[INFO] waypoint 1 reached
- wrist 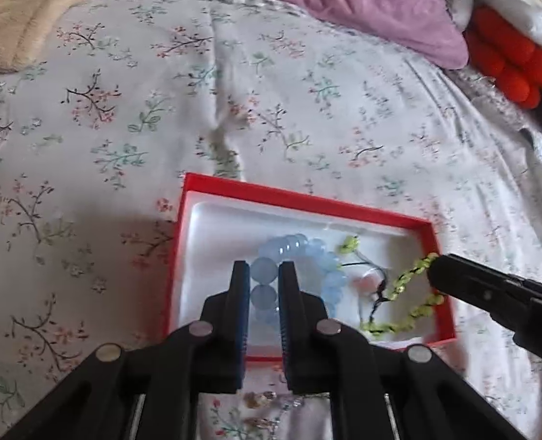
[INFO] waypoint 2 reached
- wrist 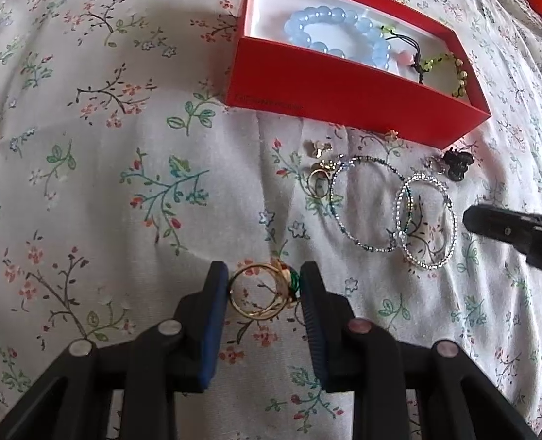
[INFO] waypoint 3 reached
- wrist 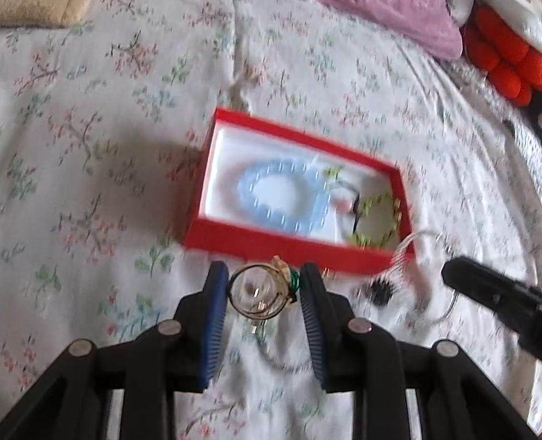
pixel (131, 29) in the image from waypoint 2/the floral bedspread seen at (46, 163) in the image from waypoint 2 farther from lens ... Pixel (131, 29) in the image from waypoint 2
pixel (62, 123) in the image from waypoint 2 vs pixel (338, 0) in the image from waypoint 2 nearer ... Pixel (62, 123) in the image from waypoint 2
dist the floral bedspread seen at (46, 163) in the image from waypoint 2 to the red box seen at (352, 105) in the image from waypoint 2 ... 19.0 cm
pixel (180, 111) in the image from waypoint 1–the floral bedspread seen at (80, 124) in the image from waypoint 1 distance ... 9.2 cm
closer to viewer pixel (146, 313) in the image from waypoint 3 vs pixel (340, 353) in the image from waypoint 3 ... Pixel (340, 353) in the image from waypoint 3
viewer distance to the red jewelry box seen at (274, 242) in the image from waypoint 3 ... 19.9 cm
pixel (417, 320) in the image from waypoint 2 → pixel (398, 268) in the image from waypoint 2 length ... 3.8 cm
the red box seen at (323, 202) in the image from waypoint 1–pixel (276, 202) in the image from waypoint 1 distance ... 2.9 cm
